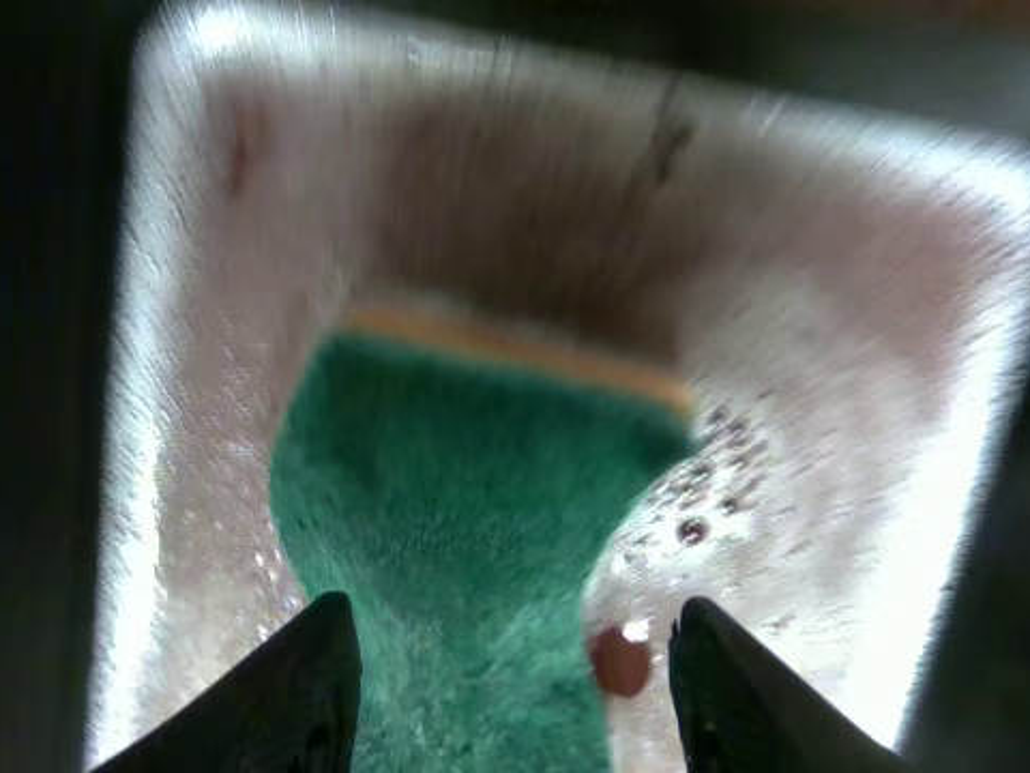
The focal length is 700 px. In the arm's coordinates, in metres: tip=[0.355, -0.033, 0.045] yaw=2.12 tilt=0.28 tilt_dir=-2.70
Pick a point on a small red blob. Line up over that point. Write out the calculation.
Small red blob: pixel (616, 662)
Going straight down, the gripper lands at: (505, 512)
Offset right in the picture ~ 0.024 m
Offset up in the picture ~ -0.033 m
Picture right, in the arm's axes = (cos(yaw), sin(yaw)) = (cos(2.12), sin(2.12)) = (-0.522, 0.853)
Picture up, in the arm's axes = (-sin(yaw), cos(yaw)) = (-0.853, -0.522)
Move = offset right * picture right + offset up * picture up = 0.024 * (-0.522, 0.853) + (-0.033) * (-0.853, -0.522) = (0.016, 0.038) m
Target = tip + move = (0.355, -0.033) + (0.016, 0.038) = (0.371, 0.005) m
Length of the move = sqrt(0.016**2 + 0.038**2) = 0.041 m
Lined up already (within 0.02 m)? 0.041 >= 0.02, so no
